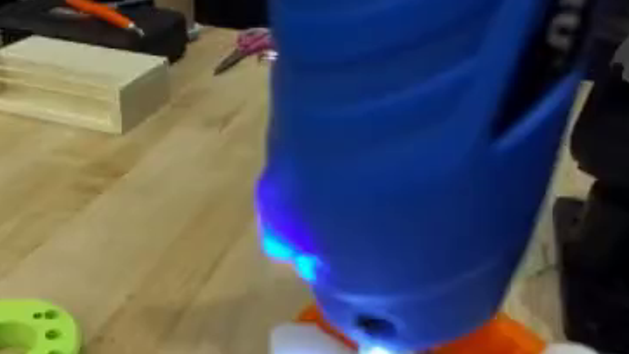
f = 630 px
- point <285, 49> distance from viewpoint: 106 mm
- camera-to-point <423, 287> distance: 118 mm
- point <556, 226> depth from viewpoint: 557 mm
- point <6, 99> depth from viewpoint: 685 mm
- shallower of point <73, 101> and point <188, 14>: Point <73, 101>
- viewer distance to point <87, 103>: 659 mm
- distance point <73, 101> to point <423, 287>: 622 mm
